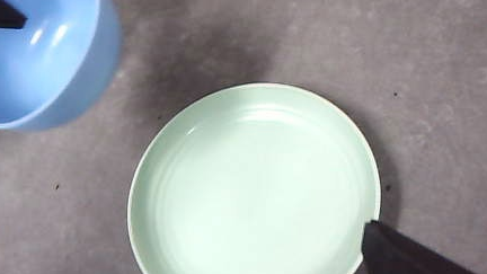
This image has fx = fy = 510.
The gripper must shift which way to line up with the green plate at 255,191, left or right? Right.
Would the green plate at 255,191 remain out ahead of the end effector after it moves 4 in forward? Yes.
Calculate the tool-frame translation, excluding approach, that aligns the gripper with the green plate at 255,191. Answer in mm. Right 65 mm, then down 137 mm.
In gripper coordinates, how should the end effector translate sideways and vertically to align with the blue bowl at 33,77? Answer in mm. Left 124 mm, then down 57 mm.
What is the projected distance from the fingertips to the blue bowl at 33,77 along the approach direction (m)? Approx. 0.321 m.
